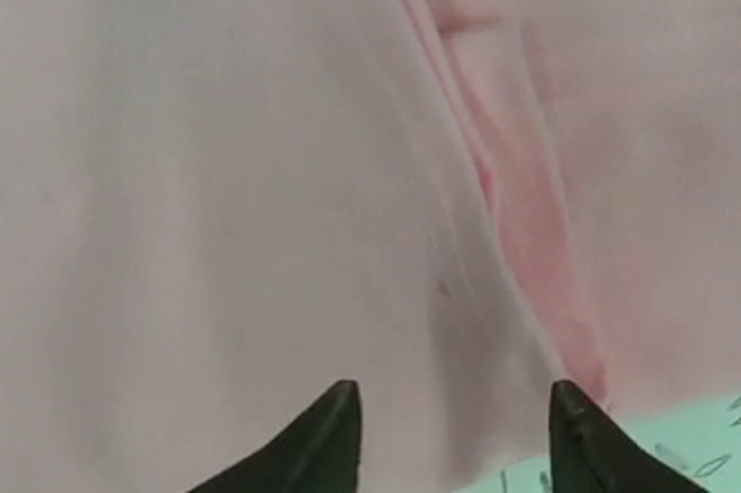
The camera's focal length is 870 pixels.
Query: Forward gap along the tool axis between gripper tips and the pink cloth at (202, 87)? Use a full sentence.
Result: For the fingertips to be even with the pink cloth at (202, 87), the arm must advance 0.075 m.
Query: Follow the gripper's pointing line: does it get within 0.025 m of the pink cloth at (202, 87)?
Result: No.
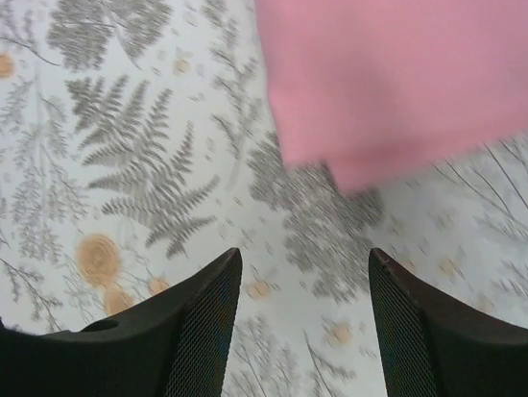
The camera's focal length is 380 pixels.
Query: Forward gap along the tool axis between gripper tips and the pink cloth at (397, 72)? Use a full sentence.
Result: For the fingertips to be even with the pink cloth at (397, 72), the arm must advance 0.122 m.
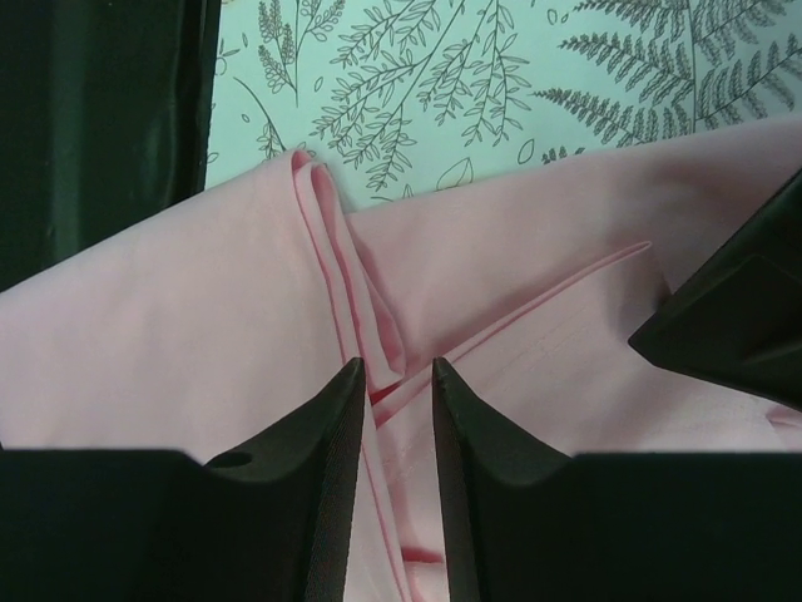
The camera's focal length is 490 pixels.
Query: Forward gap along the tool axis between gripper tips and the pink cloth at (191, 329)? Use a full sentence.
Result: For the fingertips to be even with the pink cloth at (191, 329), the arm must advance 0.046 m.
